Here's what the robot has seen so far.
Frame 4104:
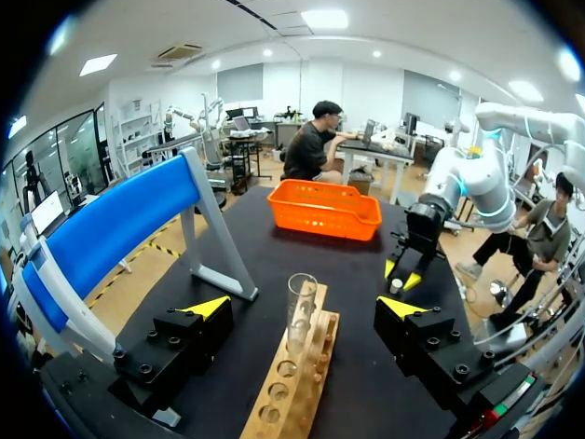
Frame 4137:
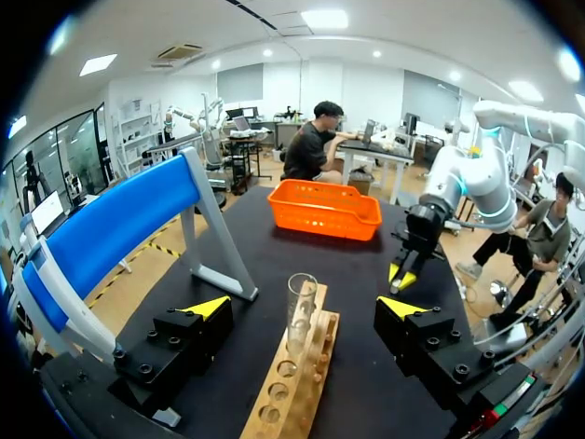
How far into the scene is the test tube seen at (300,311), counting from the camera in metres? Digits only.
0.15
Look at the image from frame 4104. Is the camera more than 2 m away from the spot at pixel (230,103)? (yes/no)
Yes.
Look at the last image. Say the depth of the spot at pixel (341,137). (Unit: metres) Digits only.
1.67
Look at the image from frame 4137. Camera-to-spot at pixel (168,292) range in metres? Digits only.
0.34
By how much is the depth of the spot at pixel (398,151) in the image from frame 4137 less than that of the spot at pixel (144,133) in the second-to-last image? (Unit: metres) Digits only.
1.69
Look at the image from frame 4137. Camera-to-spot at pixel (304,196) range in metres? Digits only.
0.62
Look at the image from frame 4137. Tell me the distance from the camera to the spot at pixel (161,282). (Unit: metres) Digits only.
0.37
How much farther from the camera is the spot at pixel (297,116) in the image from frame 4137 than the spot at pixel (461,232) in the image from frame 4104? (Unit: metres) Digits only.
2.06
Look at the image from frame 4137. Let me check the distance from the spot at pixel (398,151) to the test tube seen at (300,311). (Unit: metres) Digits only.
1.83
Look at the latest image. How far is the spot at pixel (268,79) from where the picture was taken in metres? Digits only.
4.44
